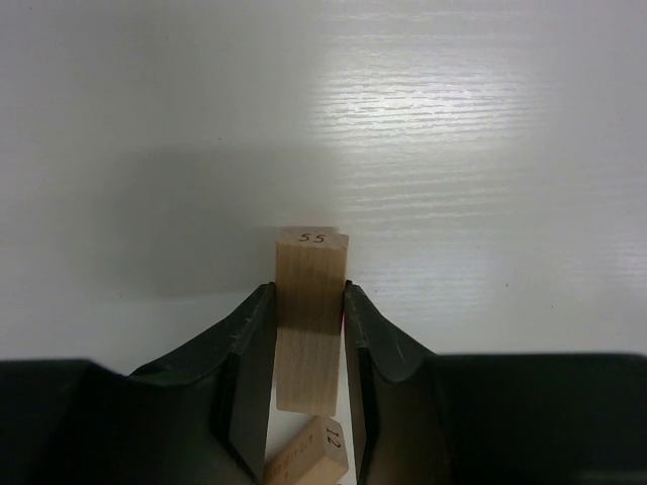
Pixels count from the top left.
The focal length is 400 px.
**How far does point <222, 431> lie from the point of view of this shot (m)? Roughly is fine.**
0.07

**State how much farther from the camera point <588, 187> is than point <289, 275>. Give it in m. Roughly is fine.**
0.02

**Q: distance between point <289, 275> and point <66, 230> (m)? Roughly is fine.**
0.08

**From where this photo was taken, how far away is point <553, 255> (m)? Roughly is fine.**
0.17

**From the viewpoint of this shot, is point <66, 230> under 0.09 m away? Yes or no?**
no

**Can you tell how far point <308, 148> is from the camera (m)? Roughly is fine.**
0.14

**How distant is point <553, 255> from point <588, 187> (m)? Roughly is fine.**
0.03

**What's the depth of point <547, 173> in this frame (m)? Roughly is fine.**
0.15

